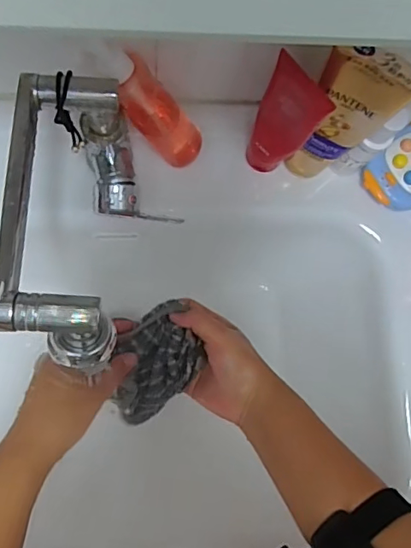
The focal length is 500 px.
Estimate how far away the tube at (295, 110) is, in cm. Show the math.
Opposite edges: (316, 83), (247, 162)
True size ≈ 9.5 cm
Apparent size = √((316 - 247)² + (162 - 83)²) = 105 px
Depth = focal length × true size / apparent size = 500 × 9.5 / 105 = 45.2 cm
